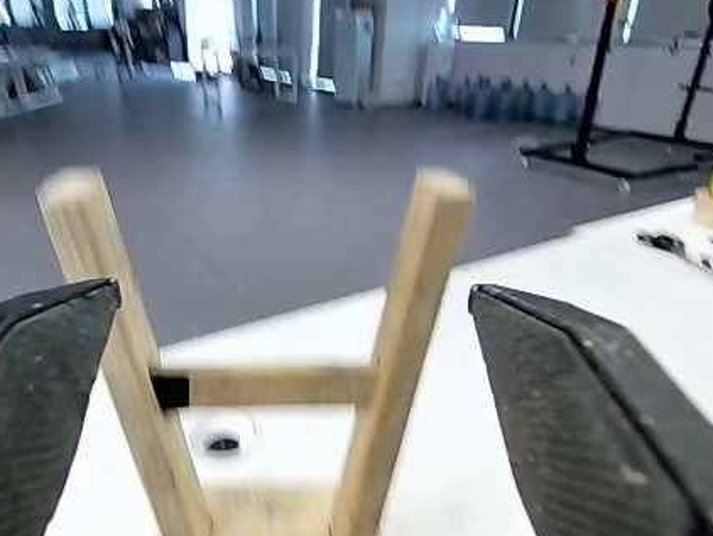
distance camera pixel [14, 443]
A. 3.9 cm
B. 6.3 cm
B.
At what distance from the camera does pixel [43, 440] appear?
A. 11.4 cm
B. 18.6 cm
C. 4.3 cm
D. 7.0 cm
D.
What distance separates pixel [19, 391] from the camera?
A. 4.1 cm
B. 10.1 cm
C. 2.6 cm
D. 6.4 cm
D.
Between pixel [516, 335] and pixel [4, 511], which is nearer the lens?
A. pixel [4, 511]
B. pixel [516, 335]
A.
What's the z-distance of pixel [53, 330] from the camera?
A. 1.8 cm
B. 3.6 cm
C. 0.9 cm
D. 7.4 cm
D.
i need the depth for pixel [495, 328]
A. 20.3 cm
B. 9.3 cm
B.
